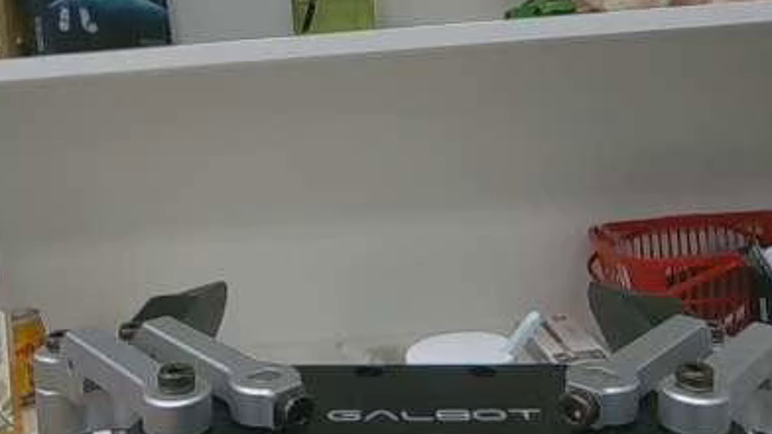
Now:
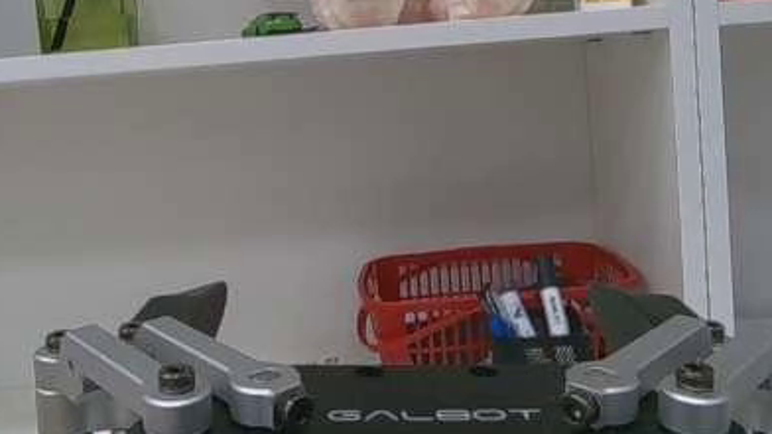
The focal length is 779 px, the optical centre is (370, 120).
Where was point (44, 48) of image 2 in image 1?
[296, 29]
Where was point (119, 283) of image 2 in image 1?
[350, 248]
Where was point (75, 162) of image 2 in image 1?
[312, 136]
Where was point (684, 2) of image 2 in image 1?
out of view
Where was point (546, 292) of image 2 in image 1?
out of view
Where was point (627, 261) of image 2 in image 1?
out of view
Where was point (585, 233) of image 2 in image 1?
out of view
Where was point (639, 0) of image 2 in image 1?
out of view
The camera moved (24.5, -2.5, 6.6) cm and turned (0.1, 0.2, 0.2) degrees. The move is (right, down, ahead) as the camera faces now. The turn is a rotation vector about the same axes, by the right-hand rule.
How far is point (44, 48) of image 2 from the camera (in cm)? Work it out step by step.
Same point in image 1: (296, 29)
Lens distortion: small
Without the rotation = (296, 29) rotated by (-0.1, -0.2, -0.2) degrees = (293, 31)
Parallax in x = 293 - 44 = 249 px
Pixels from centre = 293 - 370 = -77 px
Depth = (focal length · move right - pixels from centre · move ahead) / parallax = (779 · 24.5 - (-77) · 6.6) / 249 = (19085.5 - (-508.2)) / 249 = 19593.7 / 249 = 78.7 cm
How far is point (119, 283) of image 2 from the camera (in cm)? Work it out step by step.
Same point in image 1: (350, 248)
Lens distortion: small
Without the rotation = (350, 248) rotated by (-0.1, -0.2, -0.2) degrees = (348, 249)
Parallax in x = 348 - 119 = 229 px
Pixels from centre = 348 - 370 = -22 px
Depth = (focal length · move right - pixels from centre · move ahead) / parallax = (779 · 24.5 - (-22) · 6.6) / 229 = (19085.5 - (-145.2)) / 229 = 19230.7 / 229 = 84.0 cm
